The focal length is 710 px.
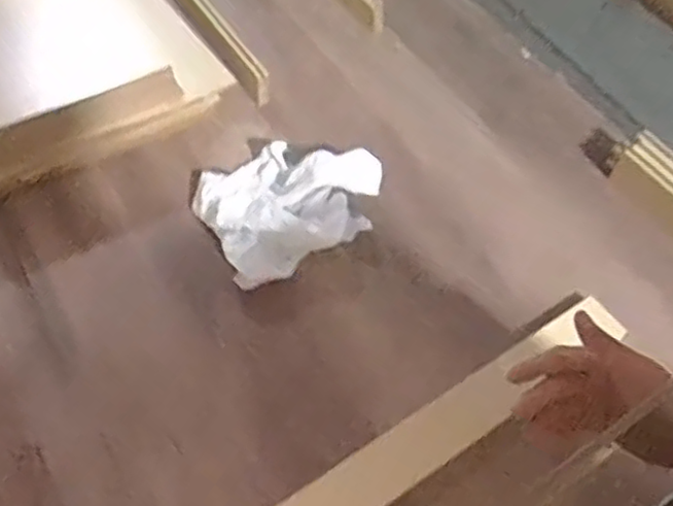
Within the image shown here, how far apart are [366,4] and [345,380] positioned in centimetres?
54.7

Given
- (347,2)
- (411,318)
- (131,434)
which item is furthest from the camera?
(347,2)

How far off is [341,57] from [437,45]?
0.137m

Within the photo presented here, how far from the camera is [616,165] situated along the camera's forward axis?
0.859 metres

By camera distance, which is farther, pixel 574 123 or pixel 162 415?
pixel 574 123

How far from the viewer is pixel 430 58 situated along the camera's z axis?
37.84 inches

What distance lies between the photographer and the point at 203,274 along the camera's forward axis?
0.761 metres

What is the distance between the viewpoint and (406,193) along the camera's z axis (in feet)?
2.762

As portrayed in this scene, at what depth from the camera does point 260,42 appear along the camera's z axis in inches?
39.48

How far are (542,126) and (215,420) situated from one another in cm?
53.0

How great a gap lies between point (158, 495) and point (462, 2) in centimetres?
77.5

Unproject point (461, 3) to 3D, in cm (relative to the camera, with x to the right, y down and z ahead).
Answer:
(18.3, -36.5, 103.3)

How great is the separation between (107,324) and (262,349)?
169 millimetres

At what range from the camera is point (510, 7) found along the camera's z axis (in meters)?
2.426

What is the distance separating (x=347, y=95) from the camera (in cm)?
94.5

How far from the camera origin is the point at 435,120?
2.980 ft

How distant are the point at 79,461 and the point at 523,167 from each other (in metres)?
0.600

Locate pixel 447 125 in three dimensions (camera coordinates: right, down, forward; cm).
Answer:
(13.9, -16.2, 90.3)

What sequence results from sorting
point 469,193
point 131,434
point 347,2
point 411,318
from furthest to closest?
point 347,2
point 469,193
point 411,318
point 131,434

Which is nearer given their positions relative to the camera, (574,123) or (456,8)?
(574,123)

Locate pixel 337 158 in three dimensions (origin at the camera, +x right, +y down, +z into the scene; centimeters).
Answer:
(0.0, -10.7, 79.8)

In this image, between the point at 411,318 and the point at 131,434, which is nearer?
the point at 131,434

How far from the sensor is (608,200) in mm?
859
